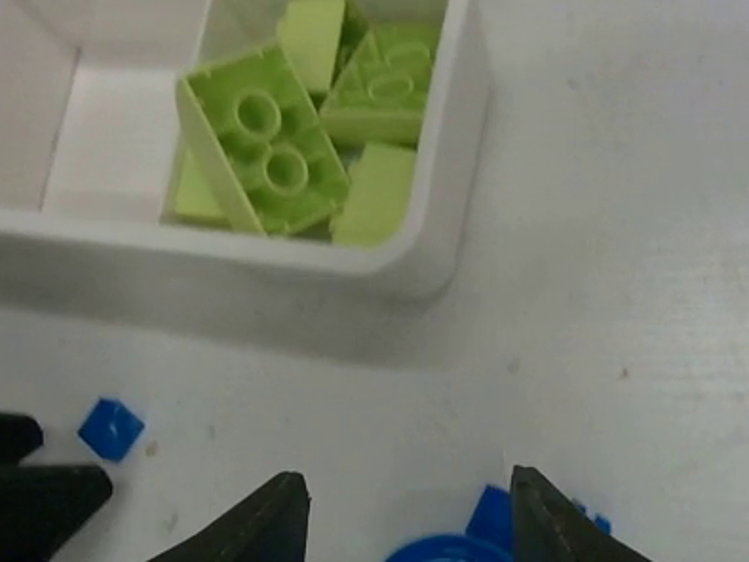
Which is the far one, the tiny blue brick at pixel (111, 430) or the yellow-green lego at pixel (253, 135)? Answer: Probably the tiny blue brick.
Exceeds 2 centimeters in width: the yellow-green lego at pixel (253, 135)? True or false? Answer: True.
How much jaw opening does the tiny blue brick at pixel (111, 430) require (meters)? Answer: About 0.018 meters across.
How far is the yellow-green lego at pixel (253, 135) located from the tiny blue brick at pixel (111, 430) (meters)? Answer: It's about 0.118 meters.
